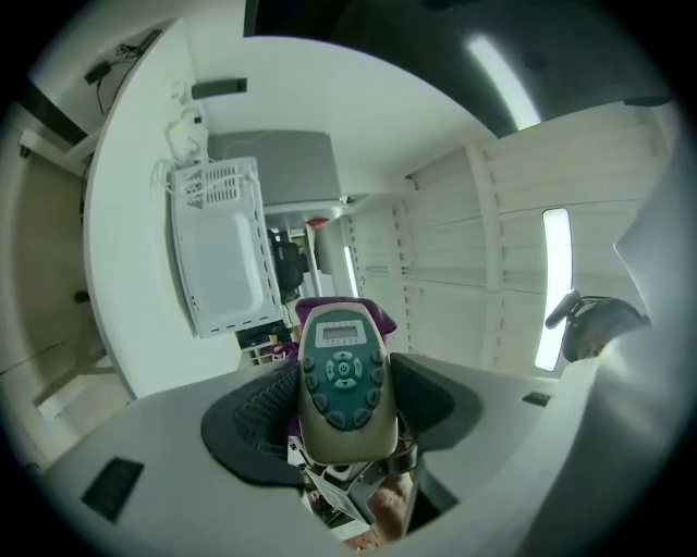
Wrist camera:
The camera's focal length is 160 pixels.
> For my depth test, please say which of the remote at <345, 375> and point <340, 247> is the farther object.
Point <340, 247>
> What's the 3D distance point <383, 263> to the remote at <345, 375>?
3.12 m
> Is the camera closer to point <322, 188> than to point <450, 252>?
Yes
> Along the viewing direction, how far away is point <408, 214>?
2.32 m
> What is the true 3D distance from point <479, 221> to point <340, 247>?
3.20 m
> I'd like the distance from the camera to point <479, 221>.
1.43 m
